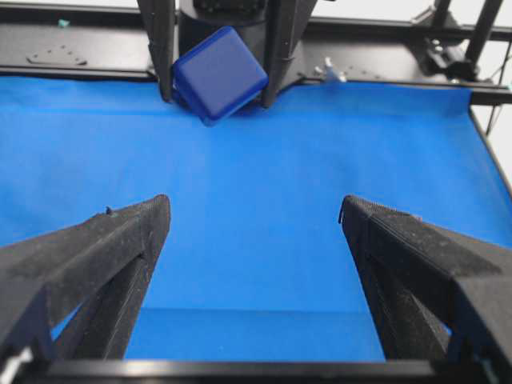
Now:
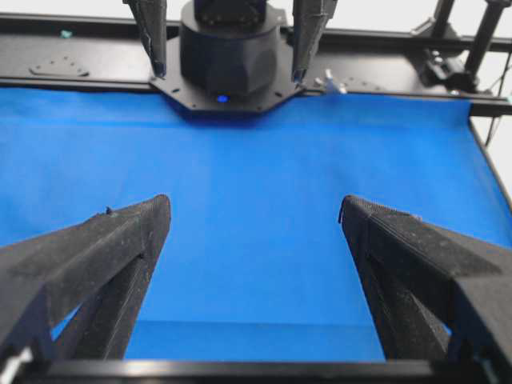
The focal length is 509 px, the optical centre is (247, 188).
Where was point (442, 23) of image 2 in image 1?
[442, 12]
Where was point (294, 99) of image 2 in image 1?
[294, 88]
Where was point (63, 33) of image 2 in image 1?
[60, 22]
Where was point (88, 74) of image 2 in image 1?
[86, 62]
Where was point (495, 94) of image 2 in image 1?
[496, 83]
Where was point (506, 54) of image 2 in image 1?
[506, 44]
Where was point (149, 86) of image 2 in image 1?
[147, 75]
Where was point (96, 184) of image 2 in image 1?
[94, 173]
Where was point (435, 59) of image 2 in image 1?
[435, 48]
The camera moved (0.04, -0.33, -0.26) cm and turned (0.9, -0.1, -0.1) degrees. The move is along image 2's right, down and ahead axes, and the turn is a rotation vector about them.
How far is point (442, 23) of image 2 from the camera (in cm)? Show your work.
In image 1: (442, 12)
Lens distortion: small
With the camera's turn undone = (442, 12) rotated by (-0.9, 0.1, 0.1) degrees = (442, 21)
Shift in y = 21 - 23 = -2 px, too small to triangulate
Estimated depth ≈ 71.0 cm
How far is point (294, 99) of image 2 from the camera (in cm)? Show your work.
In image 1: (294, 88)
Lens distortion: small
With the camera's turn undone = (294, 88) rotated by (-0.9, 0.1, 0.1) degrees = (295, 96)
Shift in y = 96 - 99 = -3 px, too small to triangulate
Estimated depth ≈ 59.7 cm
